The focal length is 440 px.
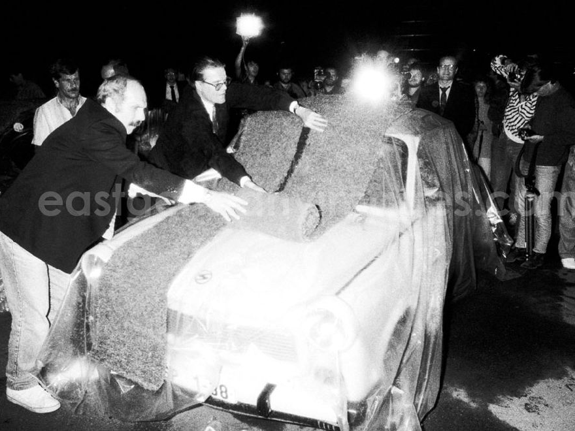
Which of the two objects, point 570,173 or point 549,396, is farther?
point 570,173

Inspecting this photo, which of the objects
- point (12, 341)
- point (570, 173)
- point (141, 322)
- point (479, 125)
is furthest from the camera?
point (479, 125)

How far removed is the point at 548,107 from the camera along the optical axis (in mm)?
4382

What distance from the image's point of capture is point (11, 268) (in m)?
2.54

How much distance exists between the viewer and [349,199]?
277 centimetres

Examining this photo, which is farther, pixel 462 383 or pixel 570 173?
pixel 570 173

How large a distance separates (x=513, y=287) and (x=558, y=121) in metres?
1.68

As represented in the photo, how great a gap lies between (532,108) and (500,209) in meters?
1.21

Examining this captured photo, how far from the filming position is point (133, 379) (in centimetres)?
223

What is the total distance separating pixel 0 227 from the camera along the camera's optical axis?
2.41m

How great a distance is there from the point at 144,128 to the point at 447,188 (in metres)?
5.17

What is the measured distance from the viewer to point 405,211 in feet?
8.67

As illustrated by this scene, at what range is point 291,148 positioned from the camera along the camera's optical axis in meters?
3.21

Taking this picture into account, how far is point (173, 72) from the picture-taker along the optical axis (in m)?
8.53

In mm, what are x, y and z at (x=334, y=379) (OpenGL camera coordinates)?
(206, -722, -1961)

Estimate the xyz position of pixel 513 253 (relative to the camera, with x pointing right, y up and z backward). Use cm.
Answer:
(246, -41, -486)

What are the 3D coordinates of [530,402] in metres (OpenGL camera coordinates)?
(1.49, -1.14, -2.73)

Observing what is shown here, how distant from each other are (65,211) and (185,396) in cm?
116

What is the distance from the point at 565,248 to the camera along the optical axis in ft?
15.5

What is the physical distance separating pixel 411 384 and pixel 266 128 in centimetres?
210

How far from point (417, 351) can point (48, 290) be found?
7.04 ft

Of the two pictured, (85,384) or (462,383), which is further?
(462,383)

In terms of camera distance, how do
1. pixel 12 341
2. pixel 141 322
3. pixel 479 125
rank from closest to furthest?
pixel 141 322 → pixel 12 341 → pixel 479 125
